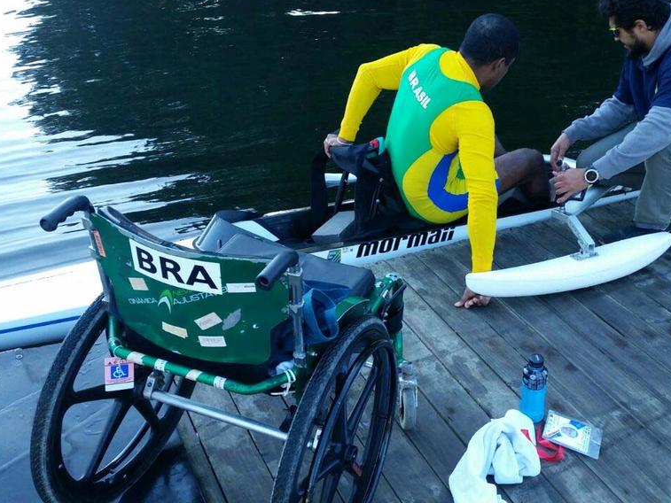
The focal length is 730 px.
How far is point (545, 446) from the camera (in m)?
2.53
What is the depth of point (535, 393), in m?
2.57
